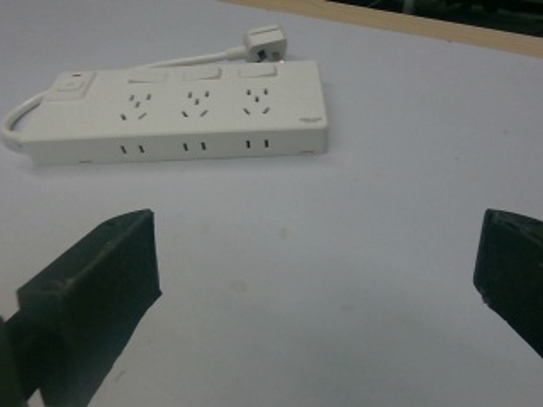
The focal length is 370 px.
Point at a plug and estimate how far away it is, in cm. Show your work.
Pixel: (265, 39)
Edges: (245, 46), (285, 41)
Apparent size = √((285 − 245)² + (46 − 41)²) = 40 px
True size ≈ 3.5 cm
Depth = focal length × true size ÷ apparent size = 370 × 3.5 ÷ 40 = 32.4 cm
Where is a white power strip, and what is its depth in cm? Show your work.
Pixel: (207, 111)
Edges: (30, 119), (323, 106)
Apparent size = √((323 − 30)² + (119 − 106)²) = 293 px
True size ≈ 21.1 cm
Depth = focal length × true size ÷ apparent size = 370 × 21.1 ÷ 293 = 26.6 cm
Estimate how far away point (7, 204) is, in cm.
24.4
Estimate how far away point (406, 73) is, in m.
0.328
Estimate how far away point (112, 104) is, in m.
0.271
